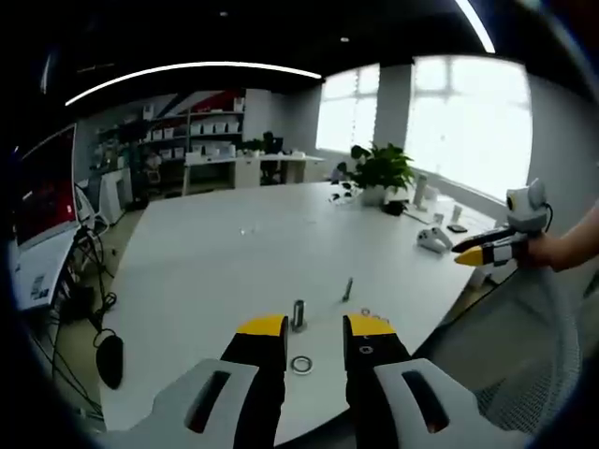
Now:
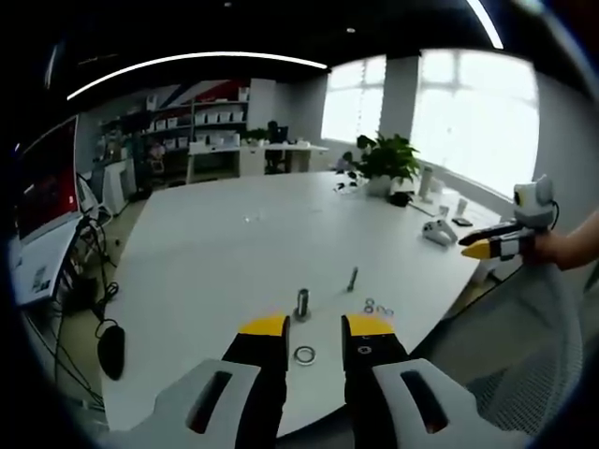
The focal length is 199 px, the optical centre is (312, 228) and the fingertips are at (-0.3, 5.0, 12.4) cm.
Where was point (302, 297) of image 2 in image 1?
[298, 308]
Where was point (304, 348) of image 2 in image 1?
[301, 358]
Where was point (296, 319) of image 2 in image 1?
[292, 329]
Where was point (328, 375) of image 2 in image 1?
[326, 383]
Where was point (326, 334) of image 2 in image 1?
[322, 343]
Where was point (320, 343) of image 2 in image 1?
[317, 353]
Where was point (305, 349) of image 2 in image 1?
[301, 359]
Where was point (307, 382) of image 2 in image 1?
[304, 390]
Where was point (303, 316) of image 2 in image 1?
[299, 327]
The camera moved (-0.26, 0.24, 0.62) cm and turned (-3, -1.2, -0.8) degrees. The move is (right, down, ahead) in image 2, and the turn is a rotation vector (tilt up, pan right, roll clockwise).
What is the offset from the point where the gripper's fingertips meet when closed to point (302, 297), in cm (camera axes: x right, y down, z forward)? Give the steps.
Same point in image 1: (298, 308)
Lens distortion: small
Without the rotation = (298, 308) rotated by (3, 1.2, 0.8) degrees = (301, 296)
Parallax in x = 301 - 302 = -1 px, too small to triangulate
Depth ~ 30.9 cm
Right of the camera ~ -1.5 cm
Down from the camera ~ 11.3 cm
From the fingertips = (right, down, depth) - fingertips = (-1.5, 11.3, 30.9) - (-0.3, 5.0, 12.4) = (-1.2, 6.3, 18.5) cm
Is that point where the fingertips would close? no
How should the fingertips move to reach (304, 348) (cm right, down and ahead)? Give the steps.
Same point in image 1: (301, 358)
Lens distortion: too large to triangulate
Depth ~ 28.2 cm
Right of the camera ~ -1.2 cm
Down from the camera ~ 19.7 cm
From the fingertips = (right, down, depth) - fingertips = (-1.2, 19.7, 28.2) - (-0.3, 5.0, 12.4) = (-0.9, 14.7, 15.8) cm
Is that point where the fingertips would close? no
